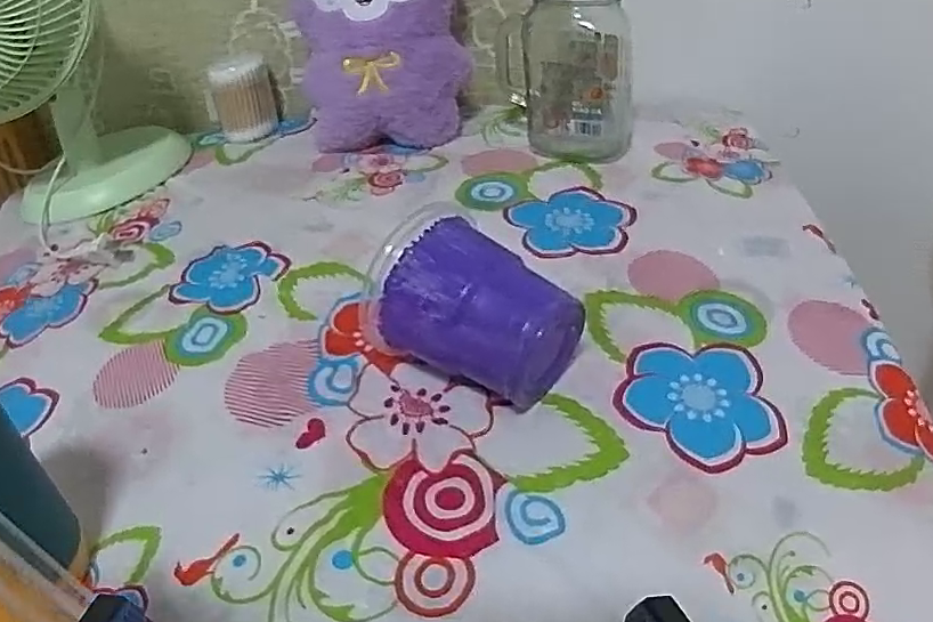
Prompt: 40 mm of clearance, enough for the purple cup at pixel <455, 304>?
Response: No

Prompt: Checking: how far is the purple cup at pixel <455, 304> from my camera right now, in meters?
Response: 0.285

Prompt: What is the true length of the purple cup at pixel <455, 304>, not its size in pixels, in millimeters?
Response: 95

